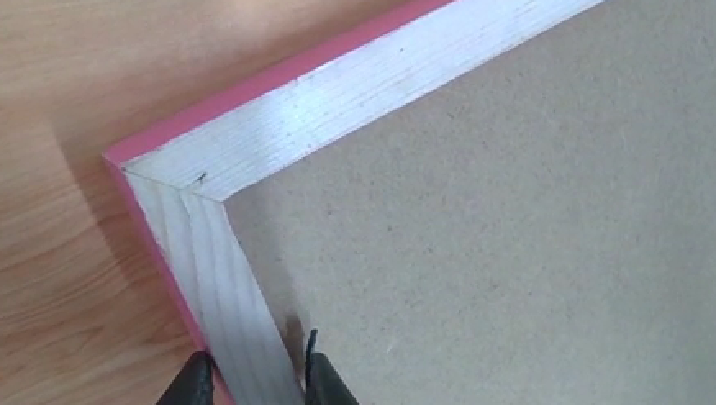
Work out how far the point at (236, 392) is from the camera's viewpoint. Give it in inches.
Roughly 5.7 inches from the viewpoint.

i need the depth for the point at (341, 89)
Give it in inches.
The camera is 5.5 inches from the point at (341, 89).

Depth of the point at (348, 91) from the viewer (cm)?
The point at (348, 91) sits about 14.0 centimeters away.

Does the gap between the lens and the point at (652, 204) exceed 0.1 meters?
Yes.

